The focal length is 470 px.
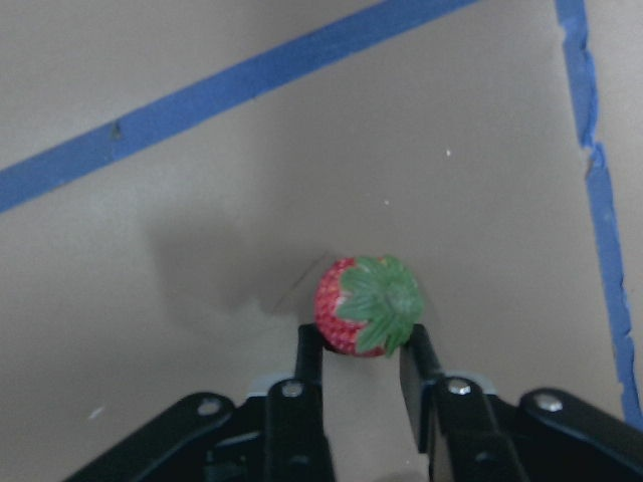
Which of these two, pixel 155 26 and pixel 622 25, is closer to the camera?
pixel 155 26

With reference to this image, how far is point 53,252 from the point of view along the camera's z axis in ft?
0.441

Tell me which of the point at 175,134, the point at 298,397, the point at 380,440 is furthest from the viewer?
the point at 380,440

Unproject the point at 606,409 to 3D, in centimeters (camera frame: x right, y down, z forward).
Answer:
(12.4, 7.6, 21.0)

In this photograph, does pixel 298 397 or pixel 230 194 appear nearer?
pixel 298 397

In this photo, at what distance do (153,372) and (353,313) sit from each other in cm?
7.1

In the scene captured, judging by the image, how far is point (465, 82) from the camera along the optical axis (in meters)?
0.146

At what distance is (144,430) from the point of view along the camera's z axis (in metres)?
0.098

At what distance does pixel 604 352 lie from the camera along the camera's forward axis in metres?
0.198

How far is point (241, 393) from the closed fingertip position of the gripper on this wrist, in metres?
0.045

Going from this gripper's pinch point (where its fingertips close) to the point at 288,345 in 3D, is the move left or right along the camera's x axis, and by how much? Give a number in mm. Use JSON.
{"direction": "left", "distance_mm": 26}

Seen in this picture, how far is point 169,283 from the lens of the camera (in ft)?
0.476

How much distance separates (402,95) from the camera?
0.468ft

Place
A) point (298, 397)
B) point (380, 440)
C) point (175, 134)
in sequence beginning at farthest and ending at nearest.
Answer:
point (380, 440) > point (175, 134) > point (298, 397)

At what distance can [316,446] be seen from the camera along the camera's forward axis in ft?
0.287

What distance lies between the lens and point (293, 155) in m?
0.141

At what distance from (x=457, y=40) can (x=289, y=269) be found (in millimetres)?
87

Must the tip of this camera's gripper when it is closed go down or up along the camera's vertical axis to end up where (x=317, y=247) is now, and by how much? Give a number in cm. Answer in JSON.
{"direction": "up", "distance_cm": 3.6}

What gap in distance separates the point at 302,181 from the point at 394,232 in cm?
3.6

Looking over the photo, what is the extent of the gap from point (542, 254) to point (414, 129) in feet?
0.234

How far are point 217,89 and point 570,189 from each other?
0.410ft

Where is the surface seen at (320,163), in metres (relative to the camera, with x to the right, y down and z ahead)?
(-0.003, -0.023, 0.144)

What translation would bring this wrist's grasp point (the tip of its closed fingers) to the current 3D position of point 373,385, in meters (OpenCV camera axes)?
(0.005, 0.015, 0.015)

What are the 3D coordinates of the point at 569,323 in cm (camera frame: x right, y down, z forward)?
(9.6, 3.4, 18.8)

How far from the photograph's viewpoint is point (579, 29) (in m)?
0.149

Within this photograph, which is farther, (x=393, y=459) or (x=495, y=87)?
(x=393, y=459)

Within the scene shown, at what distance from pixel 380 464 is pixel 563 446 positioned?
4.21 inches
